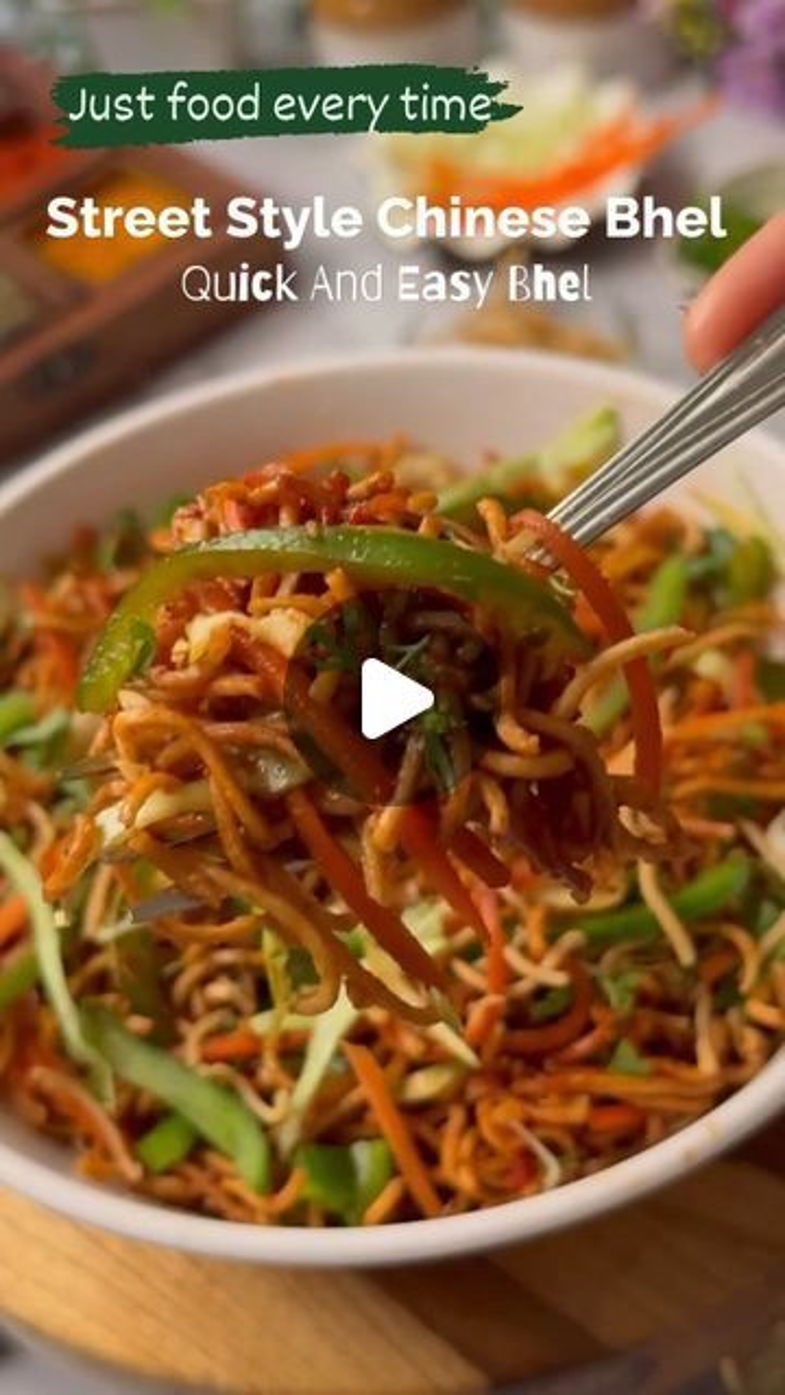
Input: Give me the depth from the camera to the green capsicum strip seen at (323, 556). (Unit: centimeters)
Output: The green capsicum strip seen at (323, 556) sits about 38.5 centimeters away.
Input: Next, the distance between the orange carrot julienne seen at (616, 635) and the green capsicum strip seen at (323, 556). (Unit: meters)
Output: Around 0.049 meters.
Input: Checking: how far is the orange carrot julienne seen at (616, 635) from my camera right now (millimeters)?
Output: Around 403 millimeters.
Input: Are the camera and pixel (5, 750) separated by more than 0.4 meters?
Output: yes
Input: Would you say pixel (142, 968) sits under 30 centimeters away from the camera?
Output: no
